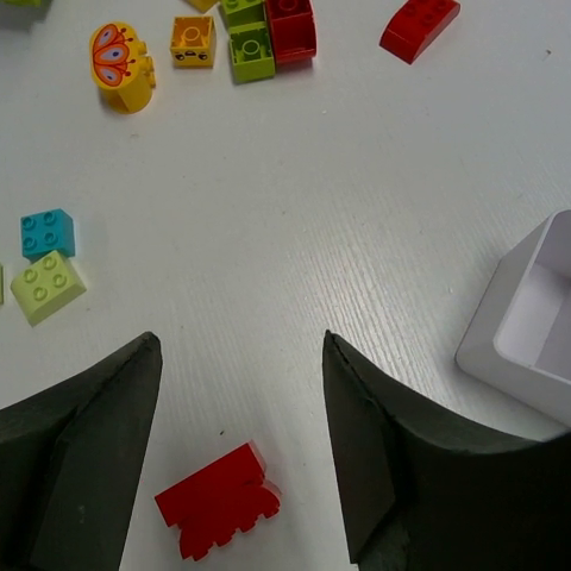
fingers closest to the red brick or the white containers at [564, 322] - the red brick
